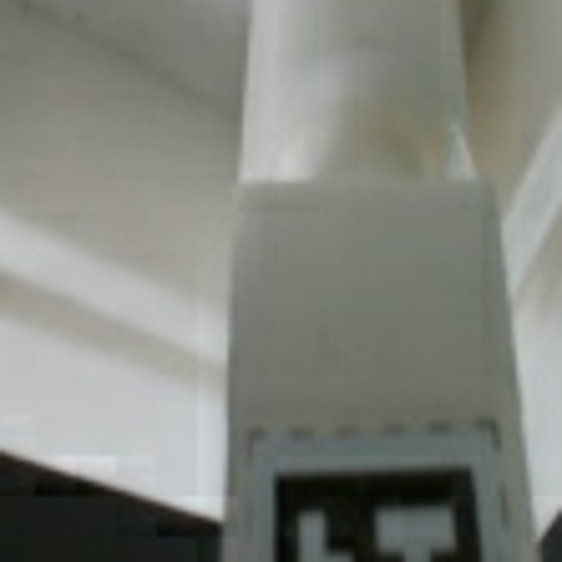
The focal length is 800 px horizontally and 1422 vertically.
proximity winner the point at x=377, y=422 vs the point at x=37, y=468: the point at x=377, y=422
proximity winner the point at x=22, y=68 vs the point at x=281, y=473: the point at x=281, y=473
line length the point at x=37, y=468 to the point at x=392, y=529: 14.0 centimetres
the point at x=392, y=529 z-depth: 6.8 centimetres
